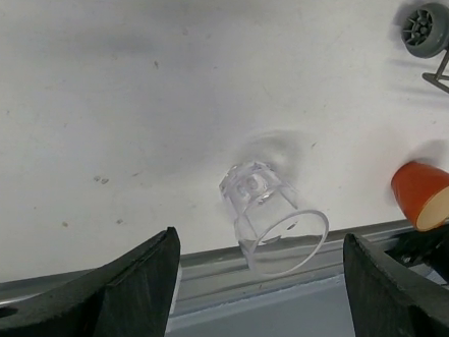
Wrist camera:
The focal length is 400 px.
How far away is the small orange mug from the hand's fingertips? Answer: Estimated at 0.277 metres.
